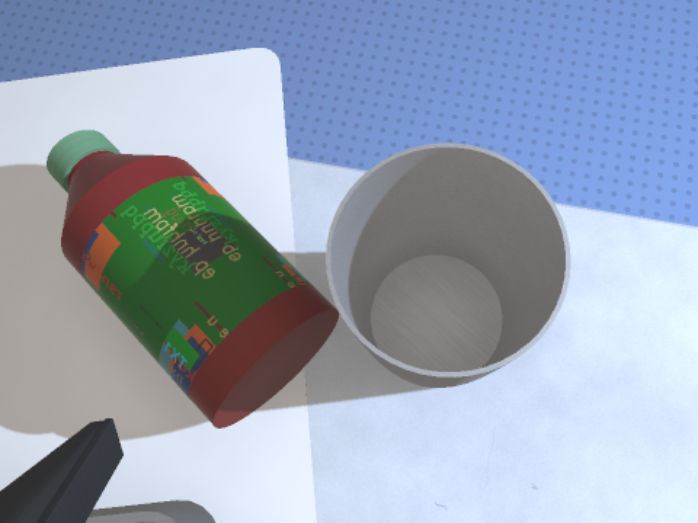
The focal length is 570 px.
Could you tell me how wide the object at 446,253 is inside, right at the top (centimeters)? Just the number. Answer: 6.9
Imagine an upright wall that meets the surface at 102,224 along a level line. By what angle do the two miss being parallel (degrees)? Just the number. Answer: 76
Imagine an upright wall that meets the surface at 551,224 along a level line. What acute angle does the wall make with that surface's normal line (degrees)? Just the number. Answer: 89
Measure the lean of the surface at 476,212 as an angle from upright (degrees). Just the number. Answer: 1
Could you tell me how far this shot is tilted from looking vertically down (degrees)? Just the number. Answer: 17
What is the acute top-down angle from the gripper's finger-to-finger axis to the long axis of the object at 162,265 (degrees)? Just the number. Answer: 44
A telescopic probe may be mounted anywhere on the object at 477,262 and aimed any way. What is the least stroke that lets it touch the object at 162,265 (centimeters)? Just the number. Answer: 0.8
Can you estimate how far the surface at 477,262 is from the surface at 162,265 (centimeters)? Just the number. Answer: 13.9
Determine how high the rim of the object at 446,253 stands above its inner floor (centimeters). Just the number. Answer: 10.9
